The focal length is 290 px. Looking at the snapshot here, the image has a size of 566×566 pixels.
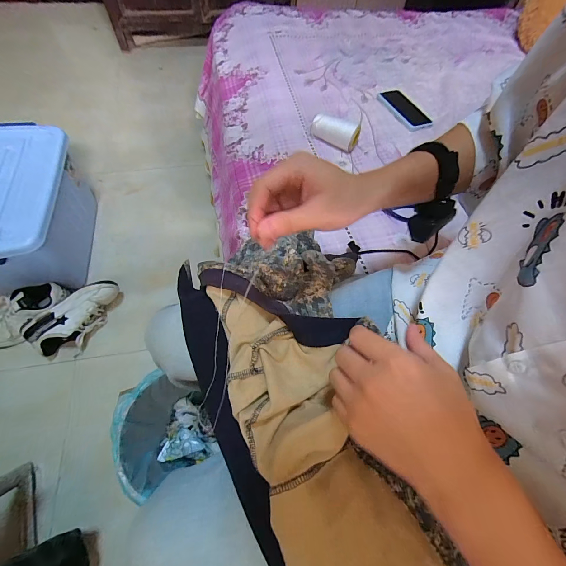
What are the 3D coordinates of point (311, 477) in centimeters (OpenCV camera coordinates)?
(2.7, 18.4, 27.7)

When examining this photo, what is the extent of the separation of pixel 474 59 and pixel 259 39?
2.276 ft

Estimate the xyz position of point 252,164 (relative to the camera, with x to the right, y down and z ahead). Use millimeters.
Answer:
(-69, -273, 674)

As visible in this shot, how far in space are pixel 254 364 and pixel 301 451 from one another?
0.099 meters

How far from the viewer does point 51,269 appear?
0.859m

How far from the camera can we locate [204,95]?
1.034m

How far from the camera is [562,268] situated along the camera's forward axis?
0.725 feet

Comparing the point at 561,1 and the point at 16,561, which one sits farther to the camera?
the point at 561,1

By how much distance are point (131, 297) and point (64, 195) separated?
369mm

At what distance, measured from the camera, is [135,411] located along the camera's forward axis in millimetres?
606

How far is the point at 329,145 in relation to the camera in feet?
2.295

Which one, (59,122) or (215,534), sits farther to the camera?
(59,122)

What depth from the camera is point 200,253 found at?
41.97 inches

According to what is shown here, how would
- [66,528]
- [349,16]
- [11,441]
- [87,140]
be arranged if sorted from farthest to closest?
[87,140], [349,16], [11,441], [66,528]

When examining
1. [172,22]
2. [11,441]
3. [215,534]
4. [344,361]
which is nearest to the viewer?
[344,361]

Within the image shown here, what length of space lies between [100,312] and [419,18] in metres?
1.488

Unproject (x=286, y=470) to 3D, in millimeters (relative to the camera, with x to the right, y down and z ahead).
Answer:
(3, 181, 282)

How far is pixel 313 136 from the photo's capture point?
702 millimetres

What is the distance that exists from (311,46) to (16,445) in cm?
137.9

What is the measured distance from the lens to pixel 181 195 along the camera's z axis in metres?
1.162

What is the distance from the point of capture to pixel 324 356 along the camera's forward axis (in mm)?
333

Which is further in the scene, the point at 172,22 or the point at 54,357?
the point at 172,22

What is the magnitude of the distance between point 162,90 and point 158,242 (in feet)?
3.274
